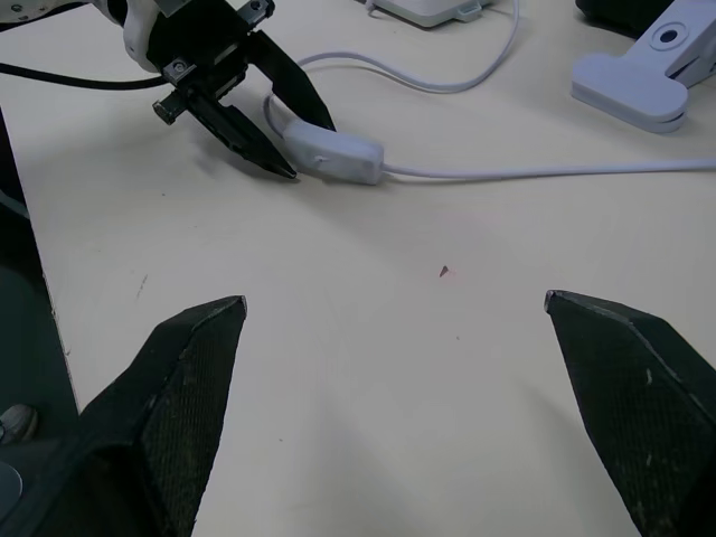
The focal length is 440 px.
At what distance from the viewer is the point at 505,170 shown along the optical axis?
0.251m

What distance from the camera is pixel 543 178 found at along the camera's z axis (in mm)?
248

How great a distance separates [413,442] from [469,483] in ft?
0.077

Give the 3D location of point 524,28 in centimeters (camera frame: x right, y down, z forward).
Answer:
(14.4, -20.1, 36.6)

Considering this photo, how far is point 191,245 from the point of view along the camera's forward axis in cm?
24.9

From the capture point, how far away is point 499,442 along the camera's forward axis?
0.514 feet

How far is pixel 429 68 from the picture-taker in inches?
13.45

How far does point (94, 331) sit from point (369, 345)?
0.459 feet

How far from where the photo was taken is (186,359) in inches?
2.72

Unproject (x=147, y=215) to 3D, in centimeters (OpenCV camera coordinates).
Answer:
(-12.6, -3.3, 27.0)

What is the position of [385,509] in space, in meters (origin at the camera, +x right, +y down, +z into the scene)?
(0.011, 0.082, 0.149)

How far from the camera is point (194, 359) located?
0.072m

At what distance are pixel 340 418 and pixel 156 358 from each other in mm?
117

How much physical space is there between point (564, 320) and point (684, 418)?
0.037 meters

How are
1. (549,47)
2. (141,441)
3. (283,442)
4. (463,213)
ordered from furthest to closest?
(549,47), (463,213), (283,442), (141,441)

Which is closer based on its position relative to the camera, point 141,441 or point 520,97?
point 141,441

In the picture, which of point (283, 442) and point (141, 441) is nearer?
point (141, 441)

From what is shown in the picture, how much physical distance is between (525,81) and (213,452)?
1.064 ft

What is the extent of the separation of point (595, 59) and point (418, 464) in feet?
0.928

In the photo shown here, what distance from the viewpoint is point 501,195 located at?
0.794 ft

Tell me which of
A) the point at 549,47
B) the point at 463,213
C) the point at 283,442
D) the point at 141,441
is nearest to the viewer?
the point at 141,441

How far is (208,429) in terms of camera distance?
0.078m

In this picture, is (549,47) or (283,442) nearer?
(283,442)
